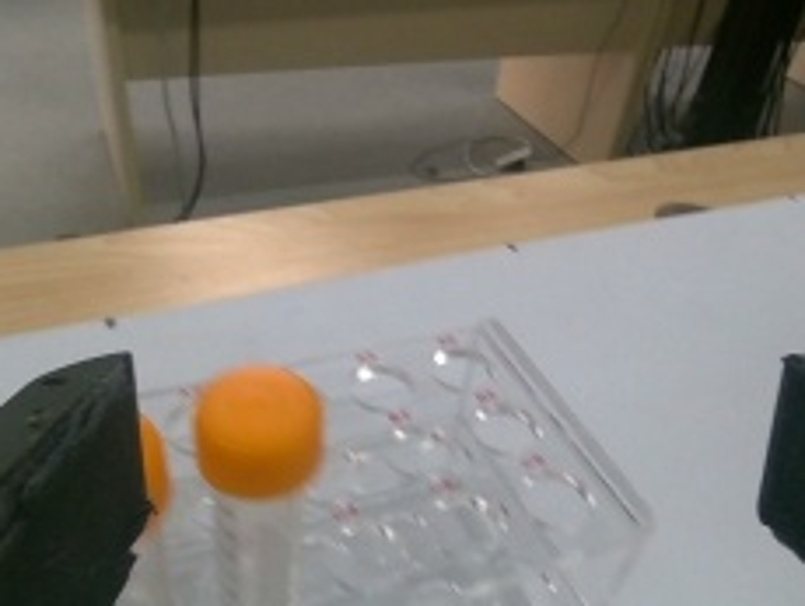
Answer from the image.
What's the actual width across the orange cap @ (257, 418)?
=> 0.019 m.
depth from camera for the orange cap @ (257, 418)
=> 0.119 m.
